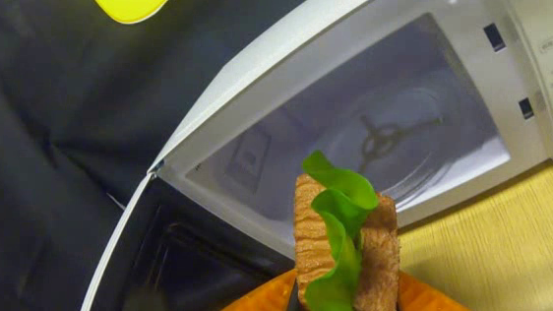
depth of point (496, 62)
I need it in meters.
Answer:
0.161 meters
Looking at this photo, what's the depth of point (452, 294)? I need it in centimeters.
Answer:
23.2 centimeters
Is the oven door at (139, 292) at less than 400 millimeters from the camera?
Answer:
Yes
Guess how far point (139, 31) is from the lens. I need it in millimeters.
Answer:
577 millimeters
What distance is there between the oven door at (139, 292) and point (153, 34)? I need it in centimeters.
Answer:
56.8 centimeters
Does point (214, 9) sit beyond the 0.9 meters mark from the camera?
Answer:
No
